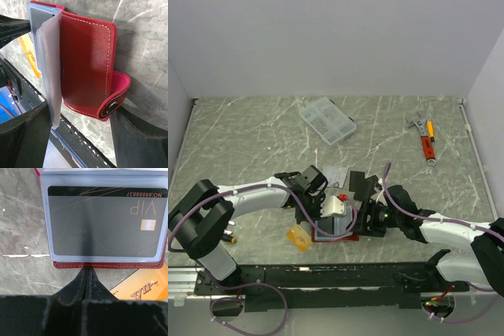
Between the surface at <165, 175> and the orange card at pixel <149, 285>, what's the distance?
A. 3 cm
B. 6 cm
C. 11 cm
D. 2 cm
C
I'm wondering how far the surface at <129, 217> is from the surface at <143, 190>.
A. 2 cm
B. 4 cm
A
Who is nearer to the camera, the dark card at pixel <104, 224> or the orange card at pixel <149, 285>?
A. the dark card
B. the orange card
A
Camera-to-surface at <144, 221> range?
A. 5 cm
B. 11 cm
B
